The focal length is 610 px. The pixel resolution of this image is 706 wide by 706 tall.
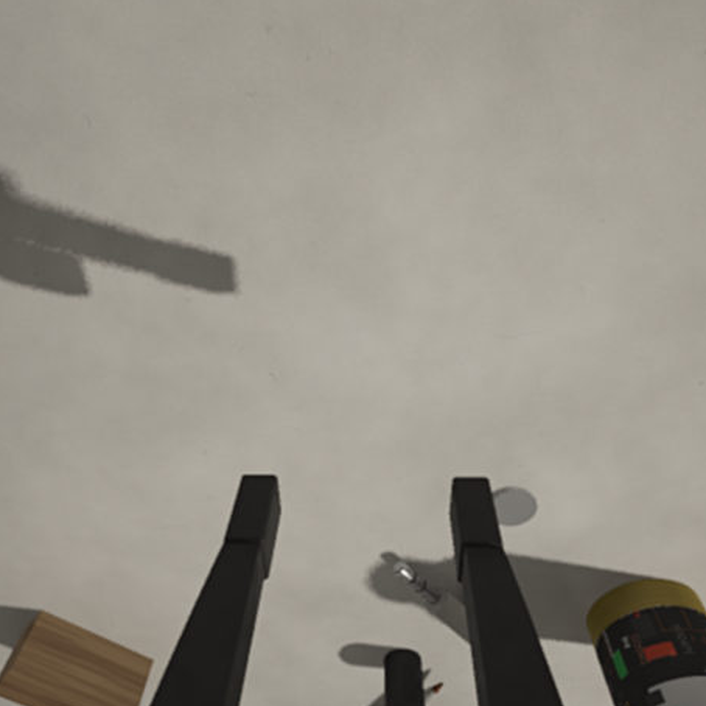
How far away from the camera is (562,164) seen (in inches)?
7.62

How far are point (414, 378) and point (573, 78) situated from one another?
113mm

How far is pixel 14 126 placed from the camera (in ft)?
0.626

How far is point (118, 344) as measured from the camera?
9.03 inches

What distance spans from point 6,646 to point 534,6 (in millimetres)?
376

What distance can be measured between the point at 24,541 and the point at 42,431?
0.070 m

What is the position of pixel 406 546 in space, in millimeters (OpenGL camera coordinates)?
(25, -89, -282)

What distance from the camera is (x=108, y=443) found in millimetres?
254

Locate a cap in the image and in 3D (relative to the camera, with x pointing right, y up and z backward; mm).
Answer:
(403, 686), at (25, -166, -302)

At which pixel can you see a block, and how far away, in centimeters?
(75, 675), 29.7 centimeters

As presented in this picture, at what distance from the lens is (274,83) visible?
183mm

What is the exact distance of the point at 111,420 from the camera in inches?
9.74

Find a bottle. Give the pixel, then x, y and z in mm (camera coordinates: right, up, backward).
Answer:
[683, 699], at (132, -138, -242)

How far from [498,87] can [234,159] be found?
8.3cm

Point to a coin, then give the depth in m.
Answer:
(515, 506), 0.265 m

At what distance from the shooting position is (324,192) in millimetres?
199

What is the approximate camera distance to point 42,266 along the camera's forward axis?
0.214 m

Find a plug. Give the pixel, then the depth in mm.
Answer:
(437, 601), 287 mm

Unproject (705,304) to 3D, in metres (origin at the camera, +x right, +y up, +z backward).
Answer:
(0.124, 0.017, -0.217)
